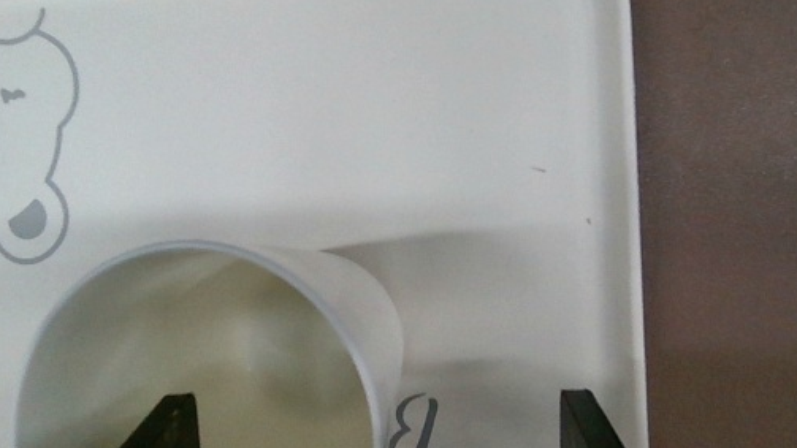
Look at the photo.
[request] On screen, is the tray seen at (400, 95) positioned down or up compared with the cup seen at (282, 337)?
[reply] up
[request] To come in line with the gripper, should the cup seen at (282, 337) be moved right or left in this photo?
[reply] right
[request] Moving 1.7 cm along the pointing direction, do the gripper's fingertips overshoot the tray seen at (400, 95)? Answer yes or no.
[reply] no
